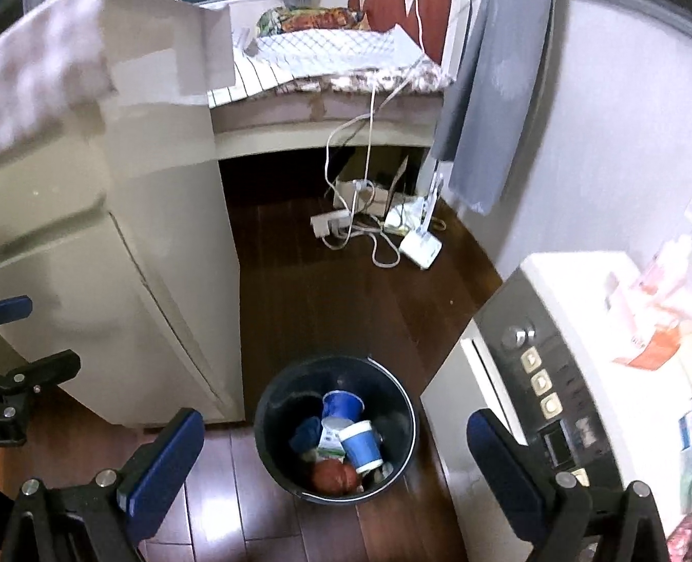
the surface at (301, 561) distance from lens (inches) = 16.8
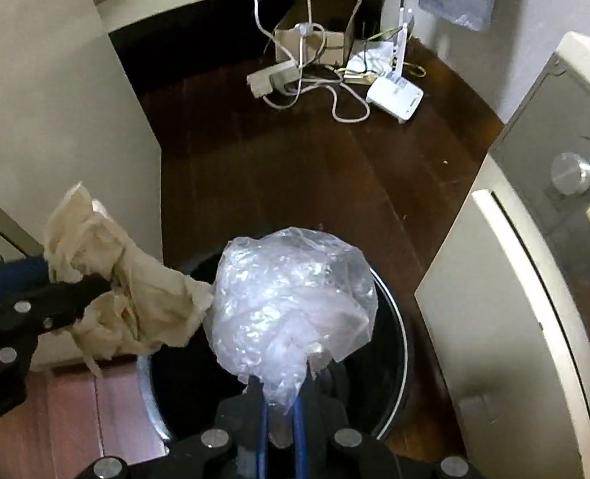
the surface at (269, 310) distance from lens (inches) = 4.7
